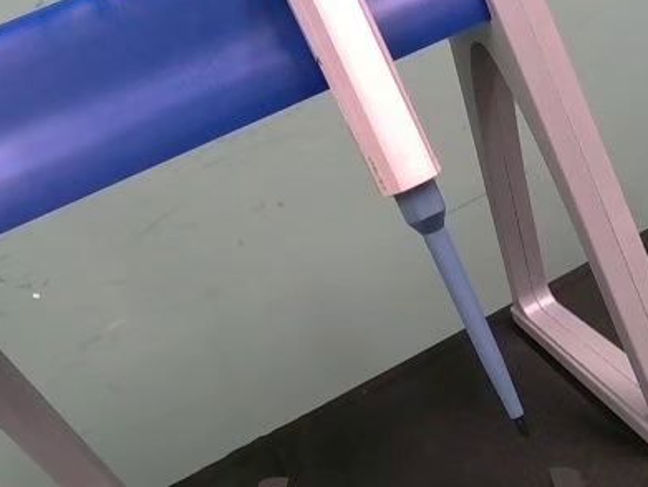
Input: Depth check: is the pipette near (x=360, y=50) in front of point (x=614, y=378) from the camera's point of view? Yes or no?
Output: yes
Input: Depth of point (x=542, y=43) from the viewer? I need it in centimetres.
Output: approximately 24.6 centimetres
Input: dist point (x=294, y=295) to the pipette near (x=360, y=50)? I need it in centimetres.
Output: approximately 48.8 centimetres
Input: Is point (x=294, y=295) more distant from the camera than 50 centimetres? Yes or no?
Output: yes
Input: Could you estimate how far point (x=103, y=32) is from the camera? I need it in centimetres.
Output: approximately 25.4 centimetres
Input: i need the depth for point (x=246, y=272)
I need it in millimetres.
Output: approximately 679 millimetres
